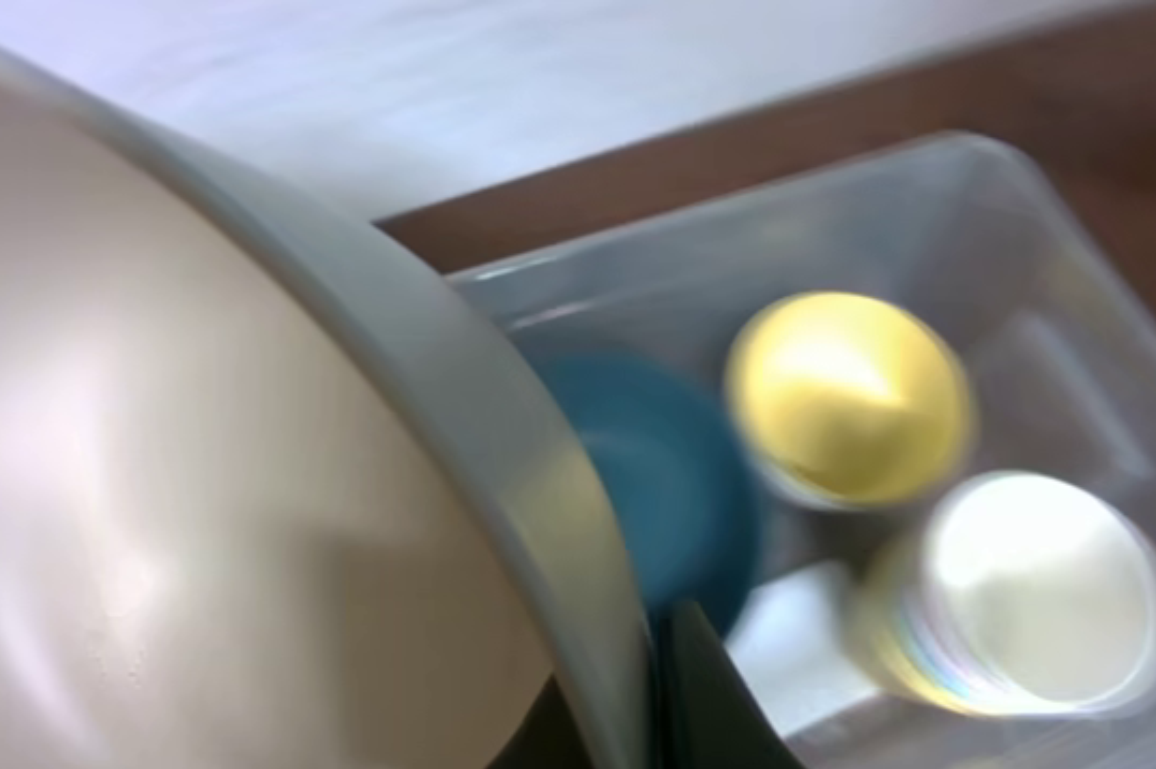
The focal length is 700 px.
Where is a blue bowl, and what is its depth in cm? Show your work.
Position in the image: (652, 426)
Opposite edges: (613, 352), (736, 620)
Size in the image = sqrt((736 - 613)^2 + (620 - 352)^2) = 295 px
Real size ≈ 13.3 cm
Depth = focal length * real size / size in the image = 700 * 13.3 / 295 = 31.6 cm
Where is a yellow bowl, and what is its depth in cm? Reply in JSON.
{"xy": [847, 385], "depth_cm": 40.8}
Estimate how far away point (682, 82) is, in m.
0.486
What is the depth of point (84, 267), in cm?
11.4
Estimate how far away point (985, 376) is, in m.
0.405
